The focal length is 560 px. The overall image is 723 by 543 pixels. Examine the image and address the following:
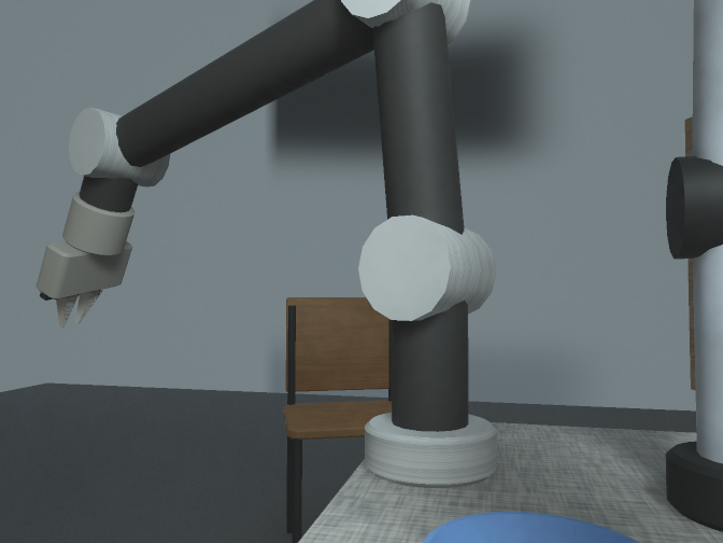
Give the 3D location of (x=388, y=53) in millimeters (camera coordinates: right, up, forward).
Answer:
(22, 171, 440)

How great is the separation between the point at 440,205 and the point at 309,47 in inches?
7.68

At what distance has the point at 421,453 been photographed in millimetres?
390

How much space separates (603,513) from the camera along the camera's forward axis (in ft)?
1.14

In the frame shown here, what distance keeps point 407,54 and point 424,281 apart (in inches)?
7.02

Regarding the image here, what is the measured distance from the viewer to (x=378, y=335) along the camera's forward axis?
2.12m

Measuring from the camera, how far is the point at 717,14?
1.077ft

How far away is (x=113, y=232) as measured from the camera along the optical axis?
2.268ft

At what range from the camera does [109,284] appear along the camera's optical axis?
2.488 ft

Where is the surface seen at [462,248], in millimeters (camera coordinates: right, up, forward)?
(74, 17, 412)

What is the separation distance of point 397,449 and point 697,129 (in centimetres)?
28.8

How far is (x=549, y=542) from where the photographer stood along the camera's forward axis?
0.27 meters

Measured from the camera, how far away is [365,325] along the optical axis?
6.931 feet

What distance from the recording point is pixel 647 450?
485mm

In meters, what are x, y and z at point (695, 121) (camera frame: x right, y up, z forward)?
(0.212, 0.095, 0.351)
